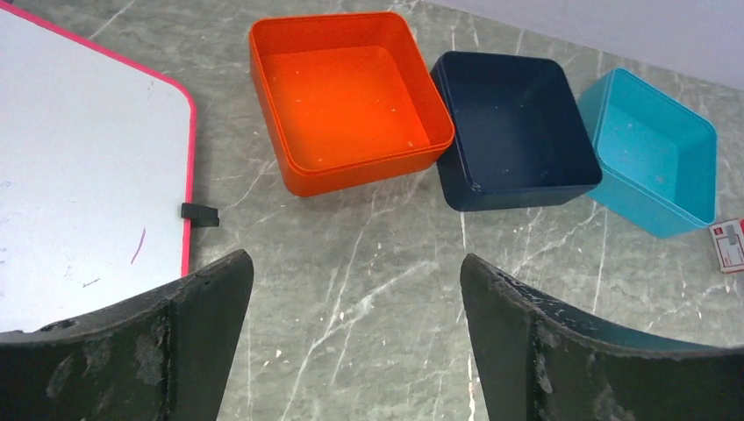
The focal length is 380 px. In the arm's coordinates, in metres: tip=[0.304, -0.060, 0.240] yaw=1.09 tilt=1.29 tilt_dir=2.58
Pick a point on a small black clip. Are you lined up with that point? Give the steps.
Small black clip: at (197, 212)
Where the gripper would land if lowered vertically: (295, 321)
Error right in the picture ~ -0.095 m
Error up in the picture ~ 0.082 m
Picture right, in the arm's axes = (cos(yaw), sin(yaw)) = (cos(1.09), sin(1.09)) = (0.462, 0.887)
Picture up, in the arm's axes = (-sin(yaw), cos(yaw)) = (-0.887, 0.462)
Move = error right * picture right + error up * picture up = -0.095 * (0.462, 0.887) + 0.082 * (-0.887, 0.462) = (-0.117, -0.046) m
Goal = tip + move = (0.304, -0.060) + (-0.117, -0.046) = (0.187, -0.106) m
Distance to move = sqrt((-0.117)**2 + (-0.046)**2) = 0.126 m
Lined up (within 0.02 m)? 0.126 >= 0.02, so no
